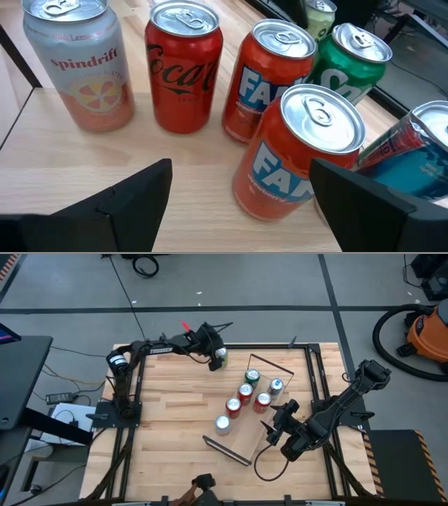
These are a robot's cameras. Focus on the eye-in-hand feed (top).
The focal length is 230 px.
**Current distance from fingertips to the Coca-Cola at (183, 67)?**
104 millimeters.

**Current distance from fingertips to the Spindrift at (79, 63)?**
147 millimeters.

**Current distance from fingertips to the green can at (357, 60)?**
153 millimeters.

